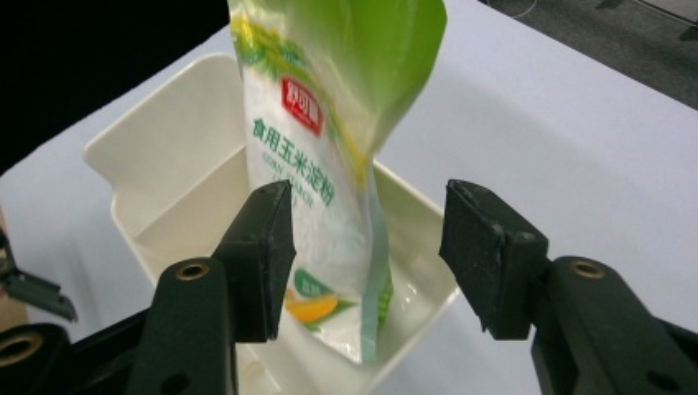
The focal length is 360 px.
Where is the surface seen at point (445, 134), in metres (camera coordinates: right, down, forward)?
(0.082, -0.053, 0.302)

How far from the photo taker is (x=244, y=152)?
10.09 inches

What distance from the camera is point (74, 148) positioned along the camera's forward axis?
0.382 metres

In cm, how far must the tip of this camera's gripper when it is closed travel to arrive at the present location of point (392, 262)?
15.2

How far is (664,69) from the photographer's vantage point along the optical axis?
3.521 feet

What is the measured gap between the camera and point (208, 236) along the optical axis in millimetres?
277

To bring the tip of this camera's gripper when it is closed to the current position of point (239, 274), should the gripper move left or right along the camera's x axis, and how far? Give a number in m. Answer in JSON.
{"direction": "left", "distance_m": 0.031}

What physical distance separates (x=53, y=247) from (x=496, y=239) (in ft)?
1.302

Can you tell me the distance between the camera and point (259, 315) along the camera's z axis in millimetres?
74

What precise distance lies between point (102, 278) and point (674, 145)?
45.9 cm

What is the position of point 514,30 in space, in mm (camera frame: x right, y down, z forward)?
(161, -161, 344)

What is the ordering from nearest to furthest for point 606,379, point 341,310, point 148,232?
1. point 606,379
2. point 341,310
3. point 148,232

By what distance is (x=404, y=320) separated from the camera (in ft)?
0.779

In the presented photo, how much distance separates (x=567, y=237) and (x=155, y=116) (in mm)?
305

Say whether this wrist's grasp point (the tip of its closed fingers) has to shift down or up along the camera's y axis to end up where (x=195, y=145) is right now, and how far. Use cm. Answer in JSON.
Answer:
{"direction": "up", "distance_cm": 4.9}

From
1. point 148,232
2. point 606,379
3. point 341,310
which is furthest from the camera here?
point 148,232

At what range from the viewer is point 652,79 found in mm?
1066

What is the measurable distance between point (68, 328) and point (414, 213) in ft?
0.953

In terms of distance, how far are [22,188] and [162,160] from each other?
0.214m

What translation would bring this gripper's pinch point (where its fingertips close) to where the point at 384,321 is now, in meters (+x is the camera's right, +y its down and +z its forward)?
(0.015, 0.075, 0.123)

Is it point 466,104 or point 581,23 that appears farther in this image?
point 581,23

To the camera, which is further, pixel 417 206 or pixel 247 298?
pixel 417 206

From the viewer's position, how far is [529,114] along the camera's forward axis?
0.295 m

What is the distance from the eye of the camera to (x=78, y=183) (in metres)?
0.358

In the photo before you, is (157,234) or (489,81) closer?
(157,234)

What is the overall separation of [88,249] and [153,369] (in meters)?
0.341

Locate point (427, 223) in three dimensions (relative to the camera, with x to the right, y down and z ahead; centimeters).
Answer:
(5.0, 1.6, 22.7)
